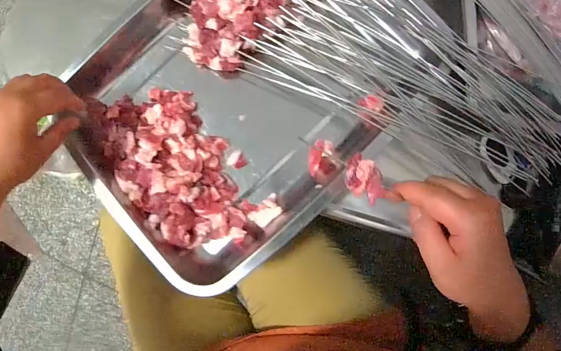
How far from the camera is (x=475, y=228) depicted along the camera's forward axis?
0.676ft

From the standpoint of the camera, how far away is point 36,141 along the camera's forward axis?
23.3 centimetres

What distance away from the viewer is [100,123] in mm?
339

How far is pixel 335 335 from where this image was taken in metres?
0.369

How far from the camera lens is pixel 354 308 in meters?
0.405

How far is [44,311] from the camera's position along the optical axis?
0.854 metres

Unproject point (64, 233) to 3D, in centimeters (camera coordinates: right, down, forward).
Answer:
(-57.0, 17.6, 86.2)

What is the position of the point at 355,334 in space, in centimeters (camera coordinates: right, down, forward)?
(8.4, 17.1, 36.4)

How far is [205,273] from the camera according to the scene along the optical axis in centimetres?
34.8

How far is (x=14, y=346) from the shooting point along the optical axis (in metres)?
0.802

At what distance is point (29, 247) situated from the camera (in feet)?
2.686
